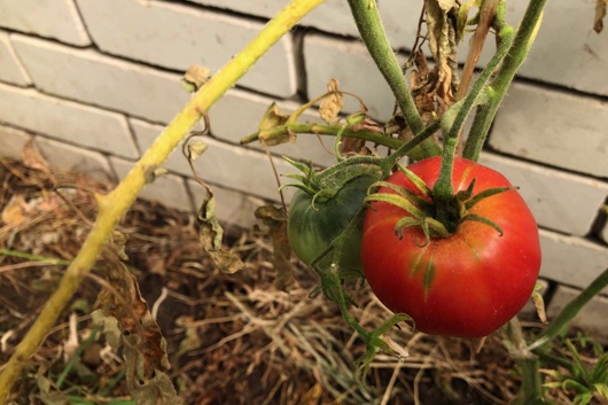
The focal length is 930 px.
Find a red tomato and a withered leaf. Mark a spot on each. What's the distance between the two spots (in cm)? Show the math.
Red tomato: at (453, 261), depth: about 44.6 cm
Withered leaf: at (215, 236), depth: about 49.0 cm
Difference across the image: about 12.2 cm
Depth difference = 49.0 - 44.6 = 4.4 cm
Total distance = sqrt(difference across the image^2 + depth difference^2) = sqrt(12.2^2 + 4.4^2) = 13.0 cm
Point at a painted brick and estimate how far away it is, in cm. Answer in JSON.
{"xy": [101, 80], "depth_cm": 87.2}
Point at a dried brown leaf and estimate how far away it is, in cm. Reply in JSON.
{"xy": [279, 243], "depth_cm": 61.2}
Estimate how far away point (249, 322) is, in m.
0.91
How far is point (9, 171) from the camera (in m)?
1.05
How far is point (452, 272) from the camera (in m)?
0.45
